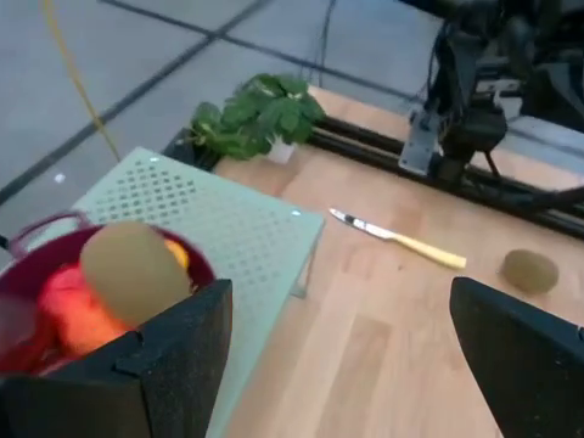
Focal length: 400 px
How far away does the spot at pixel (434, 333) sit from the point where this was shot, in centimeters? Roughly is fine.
50
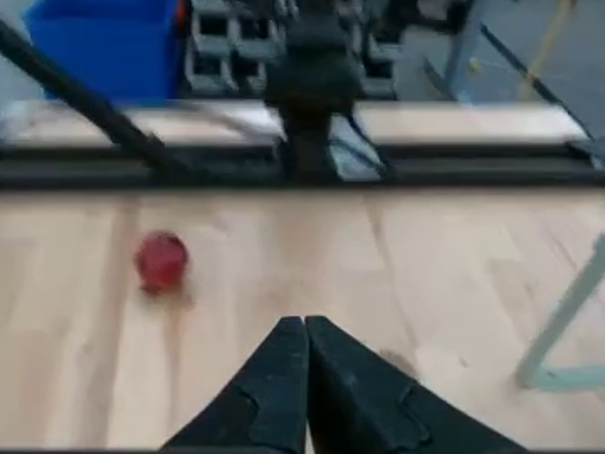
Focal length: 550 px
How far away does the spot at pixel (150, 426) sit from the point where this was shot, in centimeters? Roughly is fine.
36
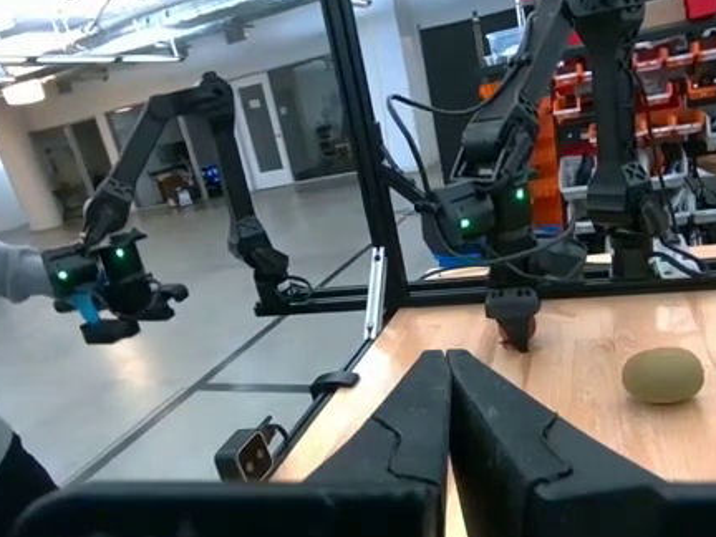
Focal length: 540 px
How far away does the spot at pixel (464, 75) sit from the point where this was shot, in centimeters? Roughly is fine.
479
